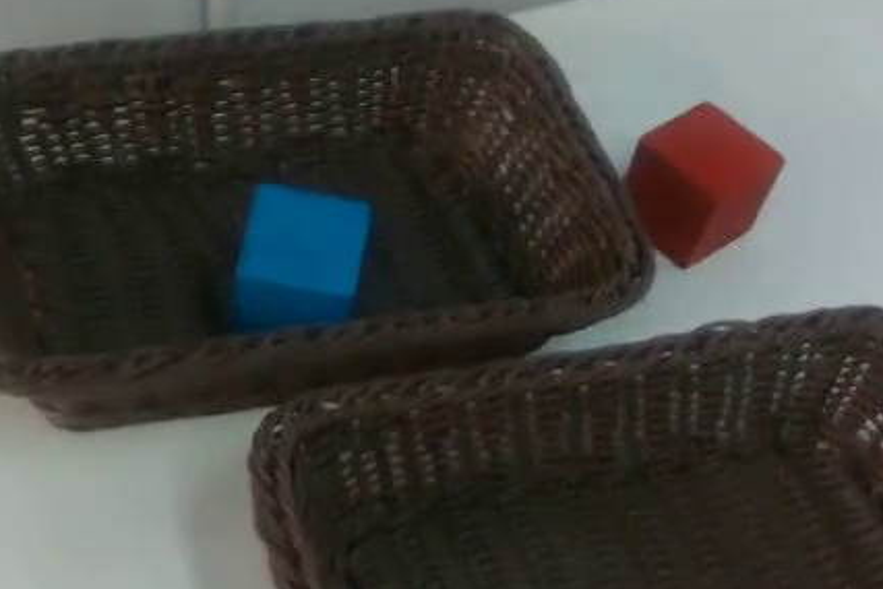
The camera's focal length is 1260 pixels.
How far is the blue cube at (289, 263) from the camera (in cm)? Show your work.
Physical span ≈ 4.9 cm
Opposite edges: (242, 254), (359, 277)
Span in pixels = √((359 - 242)² + (277 - 254)²) = 119 px
Depth = focal length × physical span / span in pixels = 1260 × 4.9 / 119 = 51.9 cm
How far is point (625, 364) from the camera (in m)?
0.496
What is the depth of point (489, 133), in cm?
61.0
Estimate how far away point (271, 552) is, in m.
0.440
